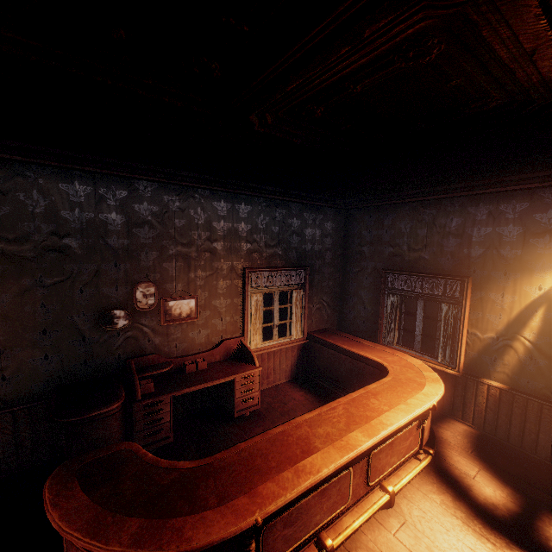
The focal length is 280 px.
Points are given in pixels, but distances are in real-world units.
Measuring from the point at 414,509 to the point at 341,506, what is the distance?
3.45 feet

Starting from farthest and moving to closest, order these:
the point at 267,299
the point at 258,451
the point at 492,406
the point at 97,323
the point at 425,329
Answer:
the point at 267,299 → the point at 425,329 → the point at 492,406 → the point at 97,323 → the point at 258,451

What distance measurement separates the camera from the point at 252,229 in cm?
507

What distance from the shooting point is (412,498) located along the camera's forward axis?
3.21m

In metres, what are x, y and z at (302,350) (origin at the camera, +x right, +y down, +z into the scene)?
(0.58, 1.64, 6.08)

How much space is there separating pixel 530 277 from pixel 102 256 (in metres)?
5.95

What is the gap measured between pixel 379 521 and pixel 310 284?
398 cm

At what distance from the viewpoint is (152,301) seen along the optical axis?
13.6ft

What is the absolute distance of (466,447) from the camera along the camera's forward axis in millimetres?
4070

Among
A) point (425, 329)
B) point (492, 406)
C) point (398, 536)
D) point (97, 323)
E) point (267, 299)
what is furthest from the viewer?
point (267, 299)

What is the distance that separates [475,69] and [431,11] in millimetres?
620

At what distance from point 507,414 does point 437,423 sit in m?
0.98

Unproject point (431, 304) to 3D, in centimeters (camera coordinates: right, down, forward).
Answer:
(1096, 203, 1944)

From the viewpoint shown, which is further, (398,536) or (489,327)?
(489,327)

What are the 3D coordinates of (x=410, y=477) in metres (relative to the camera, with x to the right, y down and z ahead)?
(1.62, 2.43, 3.34)

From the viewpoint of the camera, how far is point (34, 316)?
11.1 feet

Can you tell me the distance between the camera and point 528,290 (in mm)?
3912

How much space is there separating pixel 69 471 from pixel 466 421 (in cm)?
544

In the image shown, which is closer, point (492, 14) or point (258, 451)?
point (492, 14)

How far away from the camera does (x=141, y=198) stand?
3.94 metres

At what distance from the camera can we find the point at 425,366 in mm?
4484

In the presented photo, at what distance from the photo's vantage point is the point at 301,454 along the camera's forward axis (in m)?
2.54

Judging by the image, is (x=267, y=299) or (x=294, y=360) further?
(x=267, y=299)
